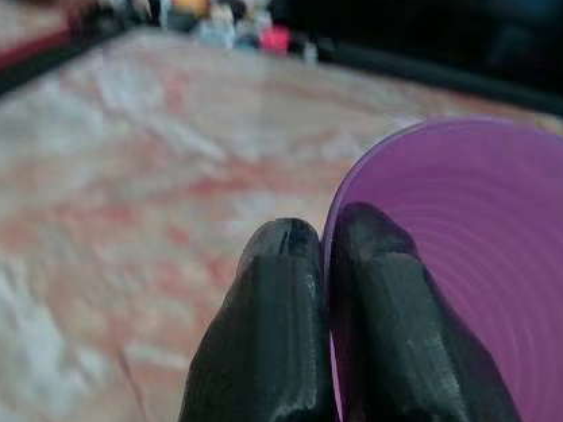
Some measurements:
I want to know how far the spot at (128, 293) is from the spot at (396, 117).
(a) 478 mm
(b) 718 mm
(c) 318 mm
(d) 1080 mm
(a)
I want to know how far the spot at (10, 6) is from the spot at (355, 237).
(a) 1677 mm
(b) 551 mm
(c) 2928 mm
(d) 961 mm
(d)
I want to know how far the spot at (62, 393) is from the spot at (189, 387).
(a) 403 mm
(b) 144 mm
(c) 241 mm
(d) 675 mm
(c)
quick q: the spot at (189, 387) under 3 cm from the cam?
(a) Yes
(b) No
(b)
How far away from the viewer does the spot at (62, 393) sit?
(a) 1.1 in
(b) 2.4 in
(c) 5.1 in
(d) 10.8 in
(d)
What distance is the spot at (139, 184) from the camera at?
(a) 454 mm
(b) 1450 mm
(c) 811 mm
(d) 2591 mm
(a)
